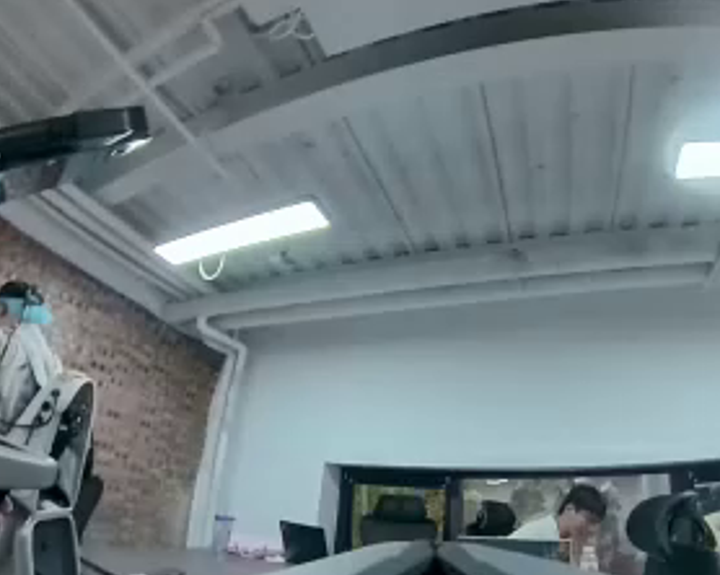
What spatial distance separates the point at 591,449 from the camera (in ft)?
6.428

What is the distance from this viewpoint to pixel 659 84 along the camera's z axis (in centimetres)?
141.0

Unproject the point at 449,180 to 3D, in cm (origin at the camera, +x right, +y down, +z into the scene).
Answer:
(50.5, -63.7, 223.2)

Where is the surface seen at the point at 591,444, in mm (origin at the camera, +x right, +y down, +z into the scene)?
(1389, 939, 1974)

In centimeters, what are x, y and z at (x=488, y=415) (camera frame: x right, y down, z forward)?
(81.9, 82.9, 234.4)

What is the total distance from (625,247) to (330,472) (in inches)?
97.24

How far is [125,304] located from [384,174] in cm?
210.7

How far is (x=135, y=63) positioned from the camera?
59.51 inches

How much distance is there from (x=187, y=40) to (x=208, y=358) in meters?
2.552

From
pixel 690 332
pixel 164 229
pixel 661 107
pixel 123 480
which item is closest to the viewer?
pixel 661 107

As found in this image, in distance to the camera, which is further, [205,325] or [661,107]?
[205,325]

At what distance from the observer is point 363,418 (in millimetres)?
2703

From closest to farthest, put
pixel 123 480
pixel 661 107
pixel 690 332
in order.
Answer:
pixel 661 107
pixel 690 332
pixel 123 480

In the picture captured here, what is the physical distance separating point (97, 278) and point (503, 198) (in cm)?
272.3

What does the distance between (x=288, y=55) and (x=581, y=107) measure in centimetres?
137.5

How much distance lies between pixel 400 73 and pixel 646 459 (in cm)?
241.4

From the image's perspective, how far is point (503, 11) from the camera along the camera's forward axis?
53.93 inches

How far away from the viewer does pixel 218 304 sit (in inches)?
115.18

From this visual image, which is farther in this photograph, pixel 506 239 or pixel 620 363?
pixel 506 239

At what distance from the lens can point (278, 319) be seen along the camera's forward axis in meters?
2.923

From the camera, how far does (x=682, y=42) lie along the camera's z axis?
1.020m

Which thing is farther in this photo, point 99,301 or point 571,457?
point 99,301

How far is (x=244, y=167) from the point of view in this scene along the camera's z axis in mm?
2350
